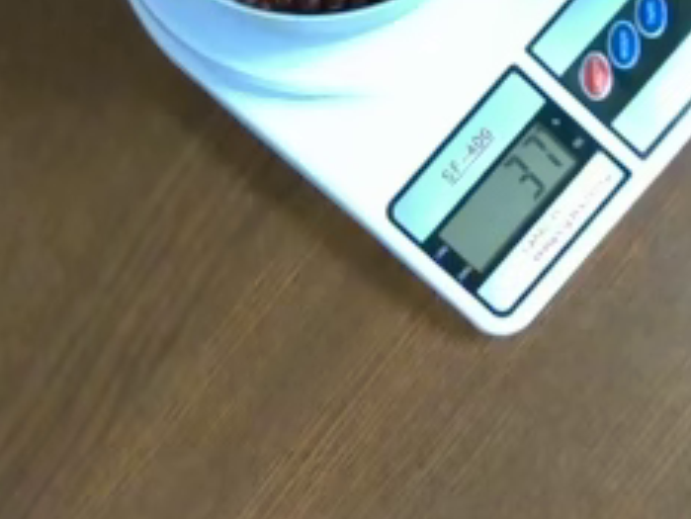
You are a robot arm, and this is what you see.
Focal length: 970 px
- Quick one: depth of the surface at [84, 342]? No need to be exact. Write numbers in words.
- thirty-five centimetres
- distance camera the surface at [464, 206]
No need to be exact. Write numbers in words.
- thirty-three centimetres
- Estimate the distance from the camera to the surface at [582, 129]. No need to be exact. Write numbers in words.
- thirty-three centimetres
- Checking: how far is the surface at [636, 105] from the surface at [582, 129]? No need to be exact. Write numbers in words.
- two centimetres
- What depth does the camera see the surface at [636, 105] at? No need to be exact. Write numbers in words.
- thirty-three centimetres
